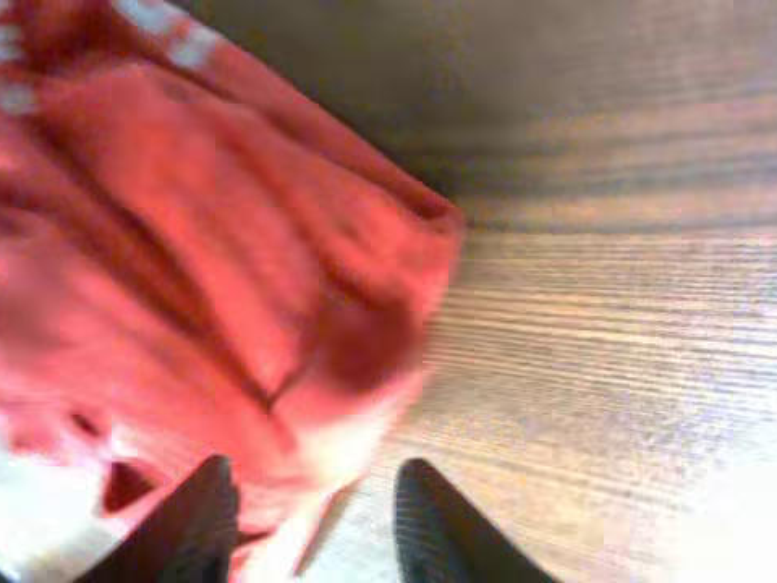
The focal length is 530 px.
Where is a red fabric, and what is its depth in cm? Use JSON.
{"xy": [180, 258], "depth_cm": 15.9}
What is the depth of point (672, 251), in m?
0.122
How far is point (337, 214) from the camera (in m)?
0.146
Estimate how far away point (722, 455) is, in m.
0.126
